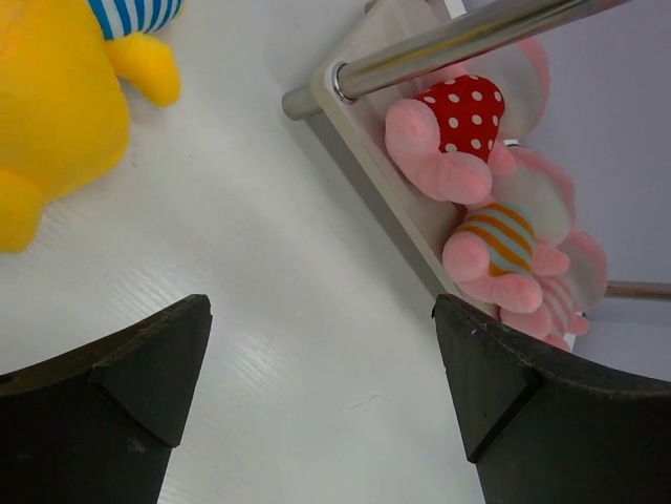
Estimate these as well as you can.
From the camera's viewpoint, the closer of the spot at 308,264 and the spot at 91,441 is the spot at 91,441.
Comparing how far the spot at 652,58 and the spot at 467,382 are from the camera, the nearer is the spot at 467,382.
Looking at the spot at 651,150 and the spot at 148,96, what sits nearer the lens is the spot at 148,96.
